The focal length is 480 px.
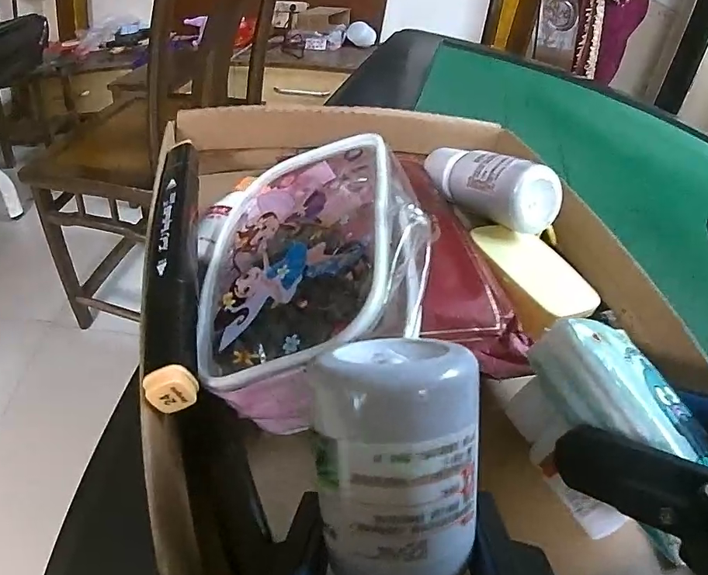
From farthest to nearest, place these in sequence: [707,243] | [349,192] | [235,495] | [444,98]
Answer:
1. [444,98]
2. [707,243]
3. [349,192]
4. [235,495]

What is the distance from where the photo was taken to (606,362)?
11.6 centimetres

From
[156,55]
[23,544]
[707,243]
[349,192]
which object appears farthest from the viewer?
[23,544]

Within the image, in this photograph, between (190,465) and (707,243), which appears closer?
(190,465)

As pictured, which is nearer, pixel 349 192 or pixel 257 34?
pixel 349 192

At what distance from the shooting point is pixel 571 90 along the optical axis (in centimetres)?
57.9

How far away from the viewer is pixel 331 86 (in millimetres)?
1857

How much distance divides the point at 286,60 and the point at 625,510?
2.026 meters

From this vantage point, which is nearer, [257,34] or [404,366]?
[404,366]

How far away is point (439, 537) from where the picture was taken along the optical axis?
0.262 ft

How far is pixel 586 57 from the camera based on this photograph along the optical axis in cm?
107.5

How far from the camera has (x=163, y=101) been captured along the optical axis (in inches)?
27.34

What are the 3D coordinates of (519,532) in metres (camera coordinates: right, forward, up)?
(0.054, 0.135, -0.080)

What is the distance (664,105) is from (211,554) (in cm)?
223.8

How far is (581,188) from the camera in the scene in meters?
0.343

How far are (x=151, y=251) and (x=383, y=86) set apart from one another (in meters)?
0.355

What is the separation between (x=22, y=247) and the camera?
1.377m

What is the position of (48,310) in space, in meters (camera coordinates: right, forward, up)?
(-0.886, 1.182, -0.020)

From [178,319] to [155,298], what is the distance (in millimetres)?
12

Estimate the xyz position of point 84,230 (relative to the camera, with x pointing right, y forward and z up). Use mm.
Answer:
(-878, 1382, 222)

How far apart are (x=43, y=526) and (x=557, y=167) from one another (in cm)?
109.8

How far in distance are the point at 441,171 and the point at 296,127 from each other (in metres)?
0.083

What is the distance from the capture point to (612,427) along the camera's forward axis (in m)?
0.109
